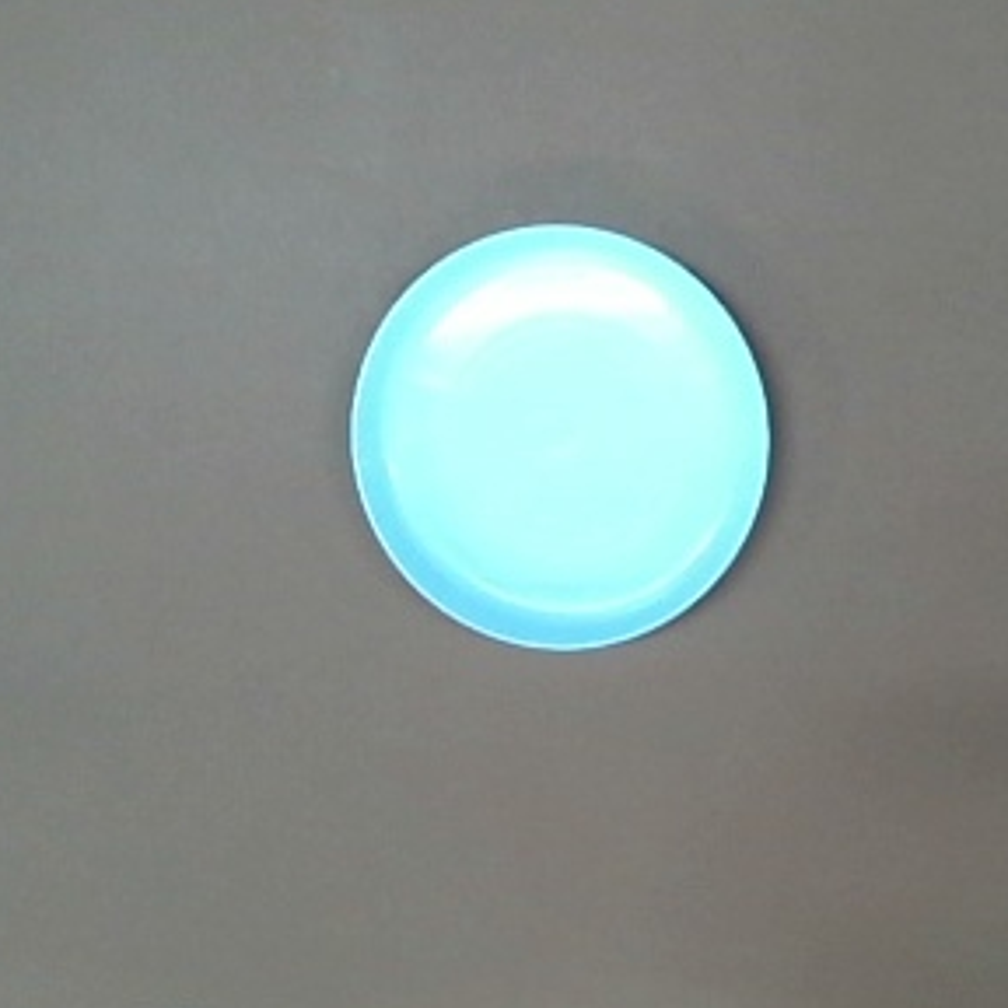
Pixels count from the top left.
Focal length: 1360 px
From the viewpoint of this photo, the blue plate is 23.9 in away.
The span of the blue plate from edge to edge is 7.3 in.
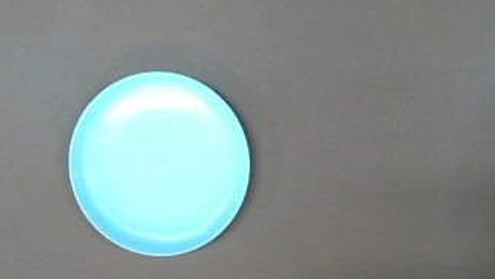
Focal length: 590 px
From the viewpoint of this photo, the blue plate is 23.8 in away.
